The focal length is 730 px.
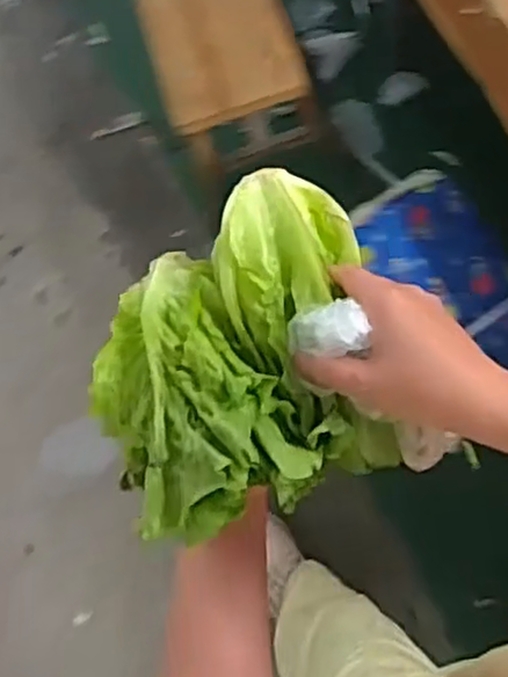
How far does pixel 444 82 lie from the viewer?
4.794 ft

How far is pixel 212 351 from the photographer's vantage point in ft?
1.490

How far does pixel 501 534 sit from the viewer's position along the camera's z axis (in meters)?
1.403

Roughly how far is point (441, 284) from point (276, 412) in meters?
0.565

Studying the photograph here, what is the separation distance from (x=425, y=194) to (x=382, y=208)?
64mm

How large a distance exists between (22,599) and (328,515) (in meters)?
0.540

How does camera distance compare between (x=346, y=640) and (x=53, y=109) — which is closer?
(x=346, y=640)

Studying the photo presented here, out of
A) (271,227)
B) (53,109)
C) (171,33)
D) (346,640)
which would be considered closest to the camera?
(271,227)

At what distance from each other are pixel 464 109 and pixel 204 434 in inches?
48.78

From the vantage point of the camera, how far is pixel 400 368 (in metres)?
0.413

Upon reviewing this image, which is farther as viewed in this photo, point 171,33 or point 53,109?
point 53,109

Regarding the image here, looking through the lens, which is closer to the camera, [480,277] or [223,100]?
[480,277]

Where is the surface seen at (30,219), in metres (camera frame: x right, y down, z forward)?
(-0.472, -0.271, 1.679)

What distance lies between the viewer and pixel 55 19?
1704 mm

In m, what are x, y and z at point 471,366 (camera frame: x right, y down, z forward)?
(0.120, 0.015, 0.405)

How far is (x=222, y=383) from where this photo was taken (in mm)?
440

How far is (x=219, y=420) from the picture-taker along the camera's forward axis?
17.15 inches

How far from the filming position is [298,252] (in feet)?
1.483

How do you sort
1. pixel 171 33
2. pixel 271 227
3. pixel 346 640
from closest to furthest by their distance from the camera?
1. pixel 271 227
2. pixel 346 640
3. pixel 171 33

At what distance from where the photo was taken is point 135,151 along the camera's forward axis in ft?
5.166

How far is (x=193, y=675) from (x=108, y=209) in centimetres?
121.4

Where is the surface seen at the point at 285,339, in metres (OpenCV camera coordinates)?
(0.021, -0.002, 0.454)

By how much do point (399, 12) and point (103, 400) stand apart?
128.5 centimetres
